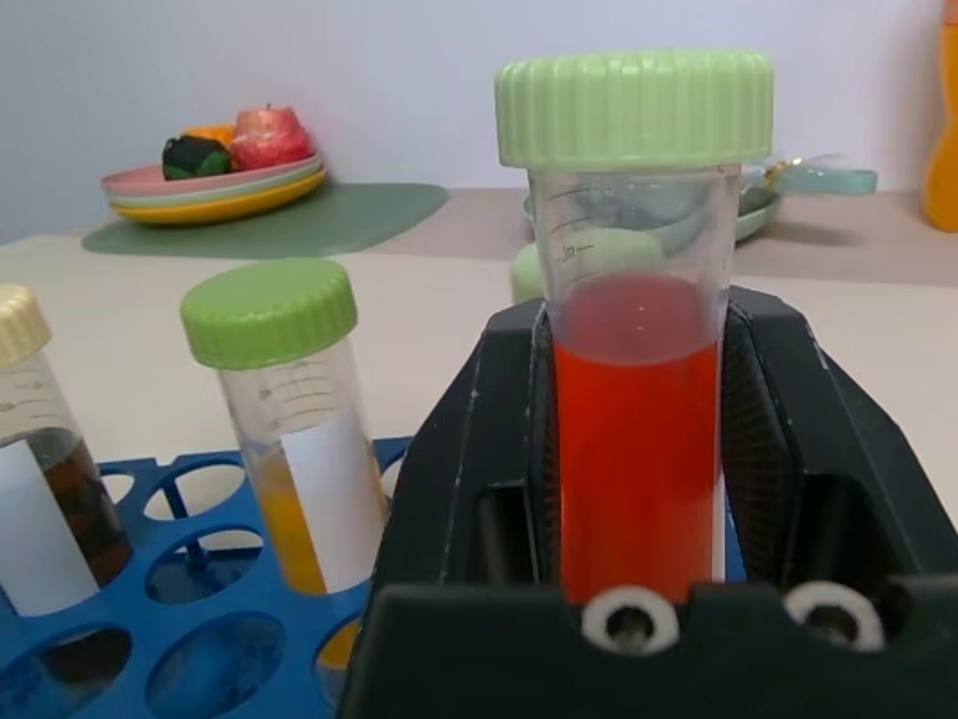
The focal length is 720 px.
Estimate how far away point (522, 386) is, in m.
0.079
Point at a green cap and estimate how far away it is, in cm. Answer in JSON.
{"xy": [257, 316], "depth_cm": 13.8}
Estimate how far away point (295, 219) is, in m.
0.655
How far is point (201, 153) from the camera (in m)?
0.657
